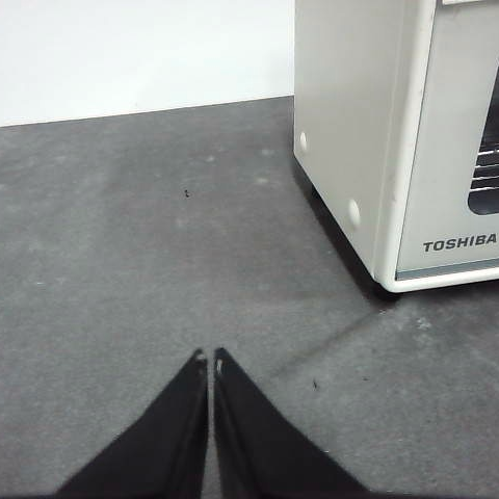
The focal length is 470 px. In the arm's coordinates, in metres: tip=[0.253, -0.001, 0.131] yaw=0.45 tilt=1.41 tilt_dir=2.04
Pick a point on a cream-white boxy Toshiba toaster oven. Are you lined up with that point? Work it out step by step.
Cream-white boxy Toshiba toaster oven: pixel (415, 101)
Spot straight below the gripper: below the picture
Error right in the picture ≈ 0.095 m
Error up in the picture ≈ 0.111 m
Picture right, in the arm's axes = (cos(yaw), sin(yaw)) = (cos(0.45), sin(0.45)) = (0.900, 0.435)
Picture up, in the arm's axes = (-sin(yaw), cos(yaw)) = (-0.435, 0.900)
Move = error right * picture right + error up * picture up = 0.095 * (0.900, 0.435) + 0.111 * (-0.435, 0.900) = (0.037, 0.141) m
Target = tip + move = (0.253, -0.001) + (0.037, 0.141) = (0.290, 0.140) m
Length of the move = sqrt(0.037^2 + 0.141^2) = 0.146 m
Lined up (within 0.02 m)? 0.146 >= 0.02, so no
